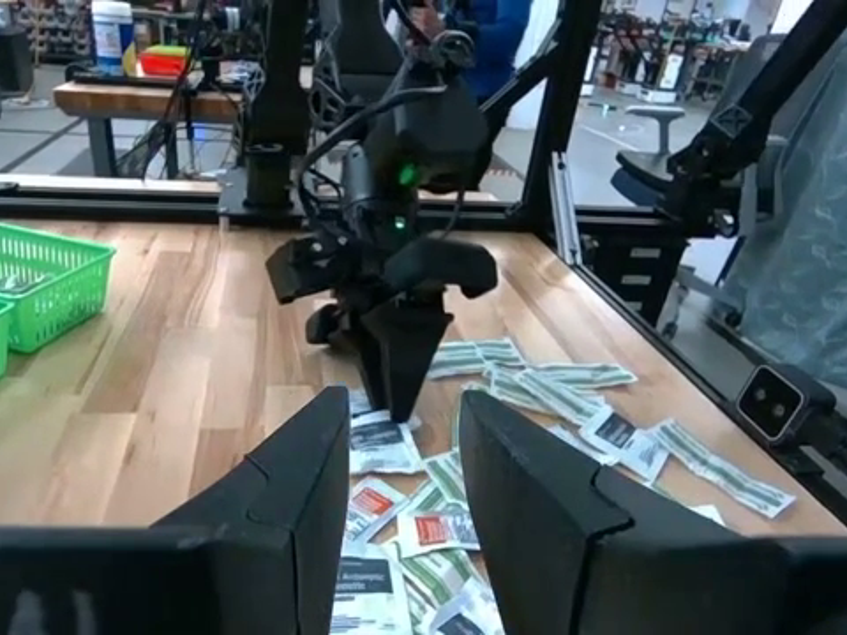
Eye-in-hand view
**Question:** in gripper-cam coordinates, is the white packet at [369, 600] an up move or a down move?
**Answer:** Down.

**Question:** remaining end effector advance to the white packet at [369, 600]? No need to be exact.
**Answer:** 13 cm.

